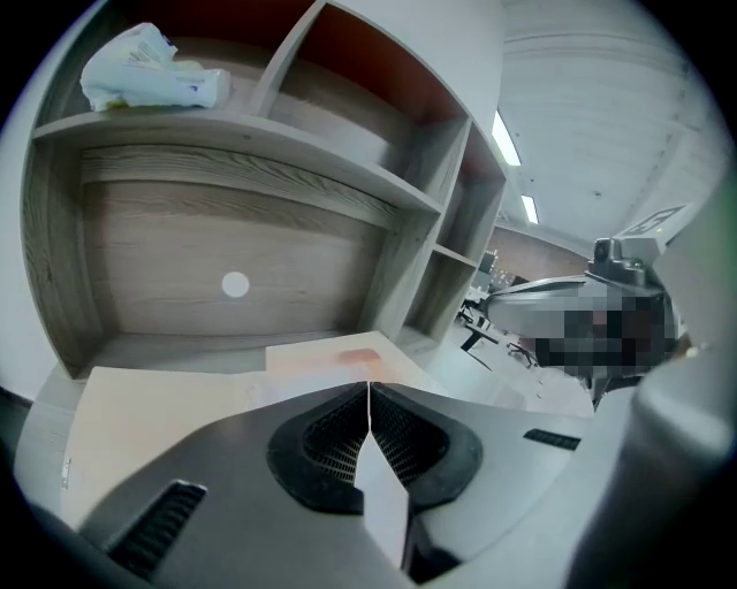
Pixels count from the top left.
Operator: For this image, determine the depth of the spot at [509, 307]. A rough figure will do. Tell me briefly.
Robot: I'd say 4 in.
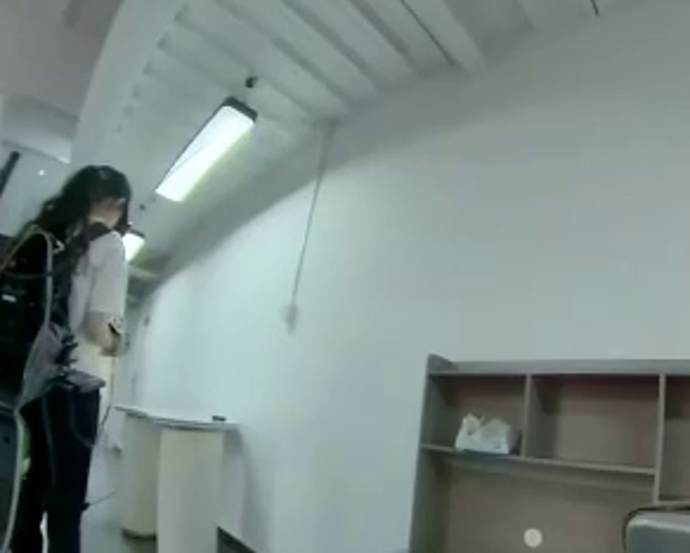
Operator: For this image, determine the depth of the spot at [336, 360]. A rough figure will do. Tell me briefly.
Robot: I'd say 61 in.
